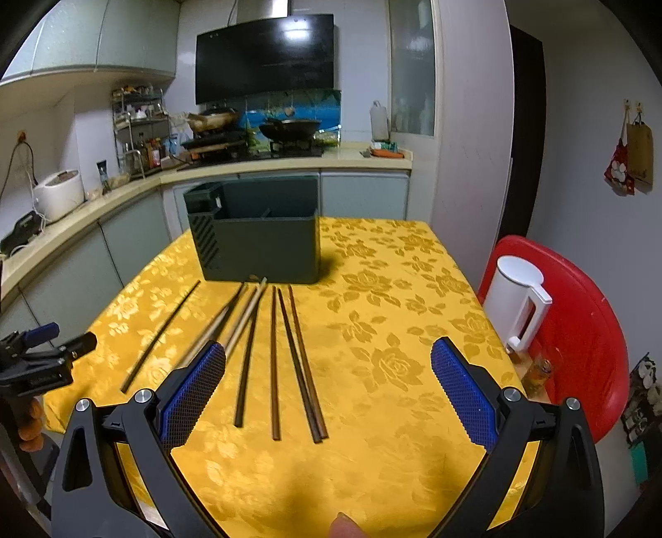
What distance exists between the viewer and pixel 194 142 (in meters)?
1.045

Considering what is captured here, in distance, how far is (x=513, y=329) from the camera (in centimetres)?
49.6

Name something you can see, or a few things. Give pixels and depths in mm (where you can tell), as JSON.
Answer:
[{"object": "rice cooker", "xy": [58, 198]}, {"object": "yellow tablecloth", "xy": [393, 331], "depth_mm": 321}, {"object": "dark green utensil holder", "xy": [265, 244], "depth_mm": 377}, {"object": "kitchen counter", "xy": [124, 190]}, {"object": "white kettle", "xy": [517, 302], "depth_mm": 466}, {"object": "red chair", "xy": [579, 327]}]

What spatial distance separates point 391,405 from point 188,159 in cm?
168.4

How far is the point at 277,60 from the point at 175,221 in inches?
41.85

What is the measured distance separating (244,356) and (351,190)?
0.922 m

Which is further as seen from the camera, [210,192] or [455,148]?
[455,148]

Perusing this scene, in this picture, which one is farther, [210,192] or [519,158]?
[519,158]

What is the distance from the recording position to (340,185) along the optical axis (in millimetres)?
1049

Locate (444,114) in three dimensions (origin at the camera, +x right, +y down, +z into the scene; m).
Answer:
(0.371, -0.502, 0.641)

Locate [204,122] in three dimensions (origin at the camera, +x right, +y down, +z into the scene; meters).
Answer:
(-0.629, -0.755, 1.019)

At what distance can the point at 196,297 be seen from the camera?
383 millimetres

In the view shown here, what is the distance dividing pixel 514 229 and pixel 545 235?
29.3cm

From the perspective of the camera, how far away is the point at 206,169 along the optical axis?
0.998 meters

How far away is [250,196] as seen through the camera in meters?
0.380

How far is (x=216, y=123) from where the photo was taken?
104.9 cm

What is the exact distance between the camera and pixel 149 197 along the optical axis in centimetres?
95.6

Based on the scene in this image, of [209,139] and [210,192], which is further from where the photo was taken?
[209,139]
